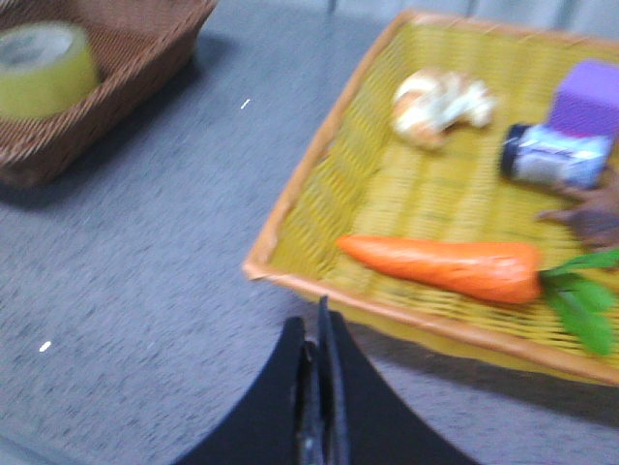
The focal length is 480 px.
Putting the orange carrot at (499, 271) into the spot the tape at (48, 70) currently occupies means moving it which way in the image, left or right?
Answer: Left.
The orange carrot at (499, 271) would end up on which side, left or right, if the picture were turned through 360°?
Answer: Right.
Answer false or true: the purple block at (585, 107) is to the right of the tape at (48, 70).
Answer: True.
Suppose the orange carrot at (499, 271) and the tape at (48, 70) were aligned directly in front of the lens, one behind the other. Which would hide the other, the tape at (48, 70) or the orange carrot at (499, 271)?
Answer: The orange carrot.
Is the sign of range_to(the orange carrot at (499, 271)) minus range_to(the tape at (48, 70)) positive or negative?
Answer: Negative.
